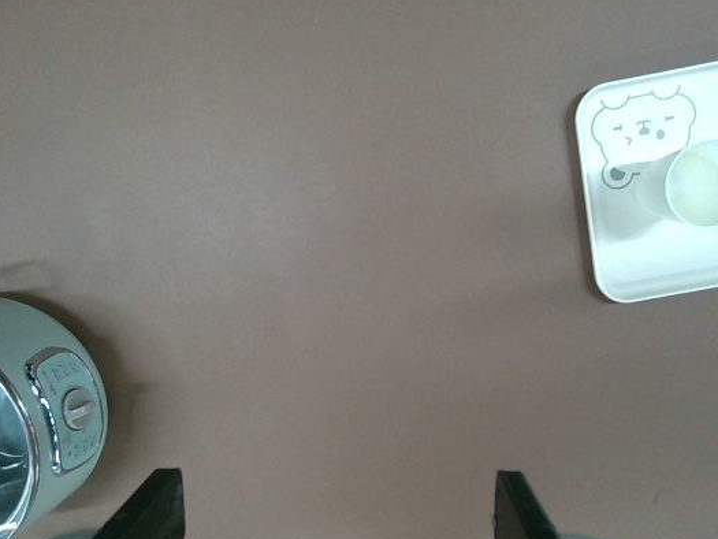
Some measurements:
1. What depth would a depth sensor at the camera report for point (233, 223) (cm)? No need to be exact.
57
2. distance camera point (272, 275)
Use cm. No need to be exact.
57
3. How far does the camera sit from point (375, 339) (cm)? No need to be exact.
57
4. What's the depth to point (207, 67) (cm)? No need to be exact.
56
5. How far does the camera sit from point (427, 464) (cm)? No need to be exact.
58
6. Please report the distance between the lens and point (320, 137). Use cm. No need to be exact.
56
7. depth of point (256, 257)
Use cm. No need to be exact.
57
